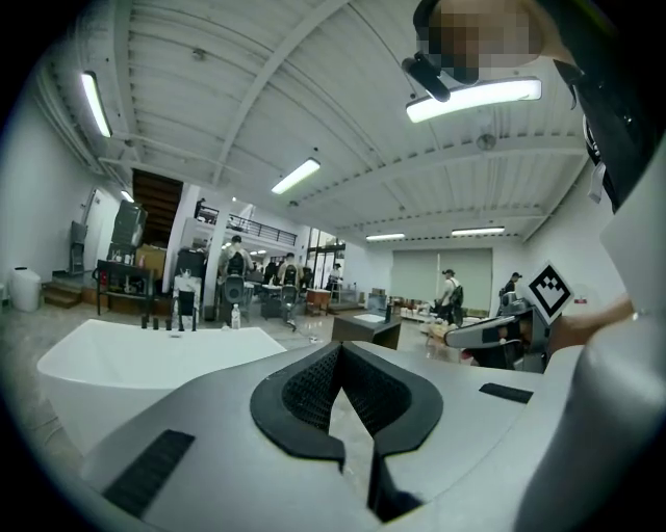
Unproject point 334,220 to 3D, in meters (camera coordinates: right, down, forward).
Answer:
(-0.069, -1.309, 4.499)

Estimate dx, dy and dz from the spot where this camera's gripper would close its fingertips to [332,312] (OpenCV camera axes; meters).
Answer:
(-0.146, 1.411, 4.665)

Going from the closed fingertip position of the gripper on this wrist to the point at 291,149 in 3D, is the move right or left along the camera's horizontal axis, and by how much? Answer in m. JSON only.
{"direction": "left", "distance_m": 0.655}

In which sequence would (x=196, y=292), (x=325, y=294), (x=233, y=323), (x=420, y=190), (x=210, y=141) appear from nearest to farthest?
(x=233, y=323), (x=210, y=141), (x=196, y=292), (x=420, y=190), (x=325, y=294)

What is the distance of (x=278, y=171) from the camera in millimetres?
2464

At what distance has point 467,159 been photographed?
1313 mm

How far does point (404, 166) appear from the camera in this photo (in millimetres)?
1859

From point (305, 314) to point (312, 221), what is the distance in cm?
265.0

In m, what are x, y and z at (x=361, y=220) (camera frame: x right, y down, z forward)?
(0.694, -1.259, 4.304)

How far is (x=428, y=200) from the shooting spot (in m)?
2.739

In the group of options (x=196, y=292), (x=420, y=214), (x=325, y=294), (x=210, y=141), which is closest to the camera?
(x=210, y=141)

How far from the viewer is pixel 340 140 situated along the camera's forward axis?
5.647 feet

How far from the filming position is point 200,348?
2.458 feet

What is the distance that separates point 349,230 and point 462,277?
12.699ft

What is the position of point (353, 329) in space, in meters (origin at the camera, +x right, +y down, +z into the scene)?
(0.154, 0.612, 1.420)

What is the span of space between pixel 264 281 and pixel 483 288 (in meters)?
6.329

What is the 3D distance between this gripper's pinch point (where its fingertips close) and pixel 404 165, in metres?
2.438

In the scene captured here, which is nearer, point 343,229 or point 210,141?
point 210,141

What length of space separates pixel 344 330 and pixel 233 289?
204.1 centimetres

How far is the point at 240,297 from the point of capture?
2424mm

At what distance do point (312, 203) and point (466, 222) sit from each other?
135.69 inches

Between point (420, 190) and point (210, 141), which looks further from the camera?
point (420, 190)

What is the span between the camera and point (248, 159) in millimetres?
2100

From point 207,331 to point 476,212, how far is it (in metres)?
4.540

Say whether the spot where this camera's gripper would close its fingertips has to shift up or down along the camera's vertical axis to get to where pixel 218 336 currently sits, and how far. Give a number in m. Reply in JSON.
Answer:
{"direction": "down", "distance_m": 0.499}

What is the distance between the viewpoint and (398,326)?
1.812 metres

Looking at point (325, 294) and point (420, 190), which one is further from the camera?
point (325, 294)
